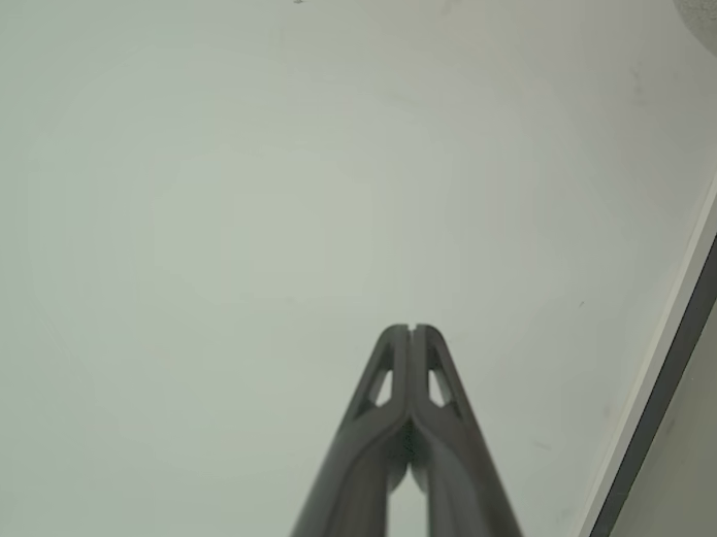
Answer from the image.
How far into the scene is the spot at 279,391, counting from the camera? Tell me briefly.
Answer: Relative to the camera, the spot at 279,391 sits at a depth of 30.3 inches.
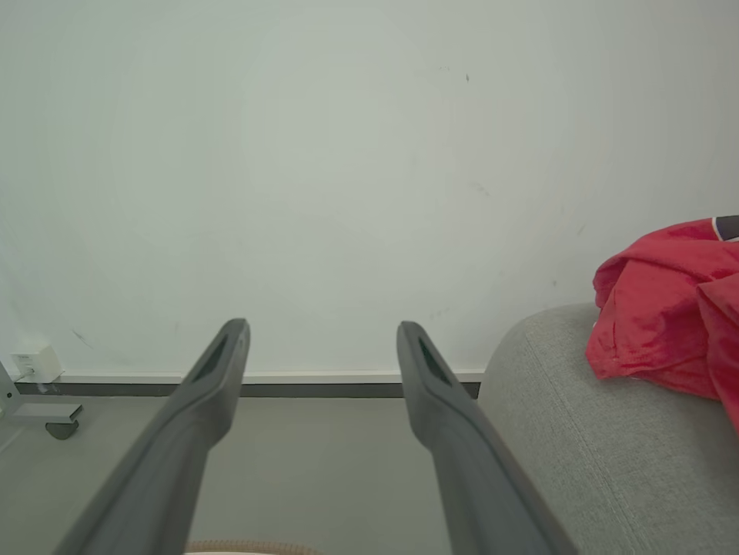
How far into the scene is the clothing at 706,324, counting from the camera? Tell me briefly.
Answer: Relative to the camera, the clothing at 706,324 sits at a depth of 10.2 inches.
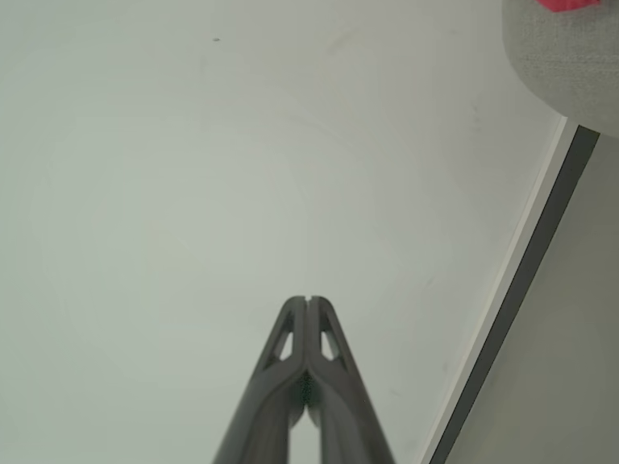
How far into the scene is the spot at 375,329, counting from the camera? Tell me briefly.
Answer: Relative to the camera, the spot at 375,329 sits at a depth of 29.3 inches.
